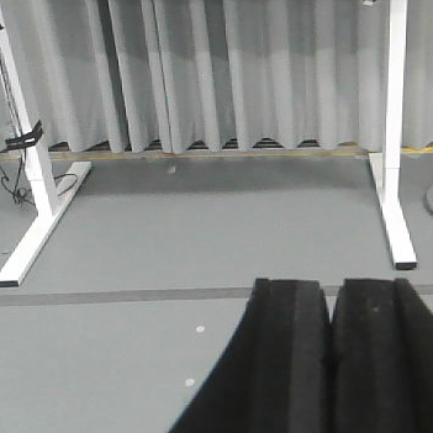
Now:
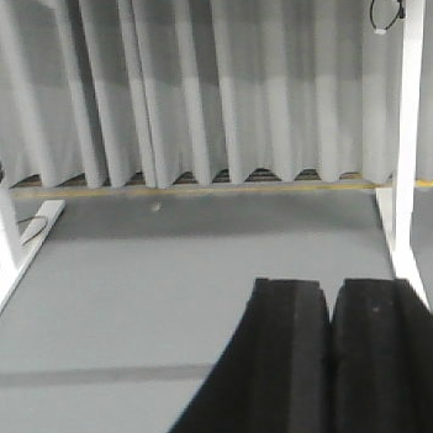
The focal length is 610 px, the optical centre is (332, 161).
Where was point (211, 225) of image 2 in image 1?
[222, 183]
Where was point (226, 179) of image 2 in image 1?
[234, 146]
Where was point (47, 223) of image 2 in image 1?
[77, 180]
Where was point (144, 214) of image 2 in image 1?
[162, 174]
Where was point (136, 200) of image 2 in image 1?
[154, 163]
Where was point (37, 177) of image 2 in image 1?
[65, 143]
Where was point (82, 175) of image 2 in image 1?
[105, 142]
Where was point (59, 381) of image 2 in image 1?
[95, 301]
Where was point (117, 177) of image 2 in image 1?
[137, 143]
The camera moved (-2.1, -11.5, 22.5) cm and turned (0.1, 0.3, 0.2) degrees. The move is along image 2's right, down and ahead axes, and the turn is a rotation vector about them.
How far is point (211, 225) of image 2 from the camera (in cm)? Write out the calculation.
Match in image 1: (222, 183)
Lens distortion: small
Corrected for the turn = (222, 183) rotated by (-0.1, -0.3, -0.2) degrees = (219, 184)
Parallax in y = 184 - 225 = -41 px
Pixels from centre = 184 - 161 = 23 px
Depth = (focal length * move down - pixels from centre * move ahead) / parallax = (610 * (-11.5) - 23 * 22.5) / (-41) = (-7015 - 517.5) / (-41) = -7532.5 / (-41) = 183.7 cm
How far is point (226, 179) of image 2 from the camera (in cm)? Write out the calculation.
Match in image 1: (234, 146)
Lens distortion: small
Corrected for the turn = (234, 146) rotated by (-0.1, -0.3, -0.2) degrees = (231, 147)
Parallax in y = 147 - 179 = -32 px
Pixels from centre = 147 - 161 = -14 px
Depth = (focal length * move down - pixels from centre * move ahead) / parallax = (610 * (-11.5) - (-14) * 22.5) / (-32) = (-7015 - (-315)) / (-32) = -6700 / (-32) = 209.4 cm
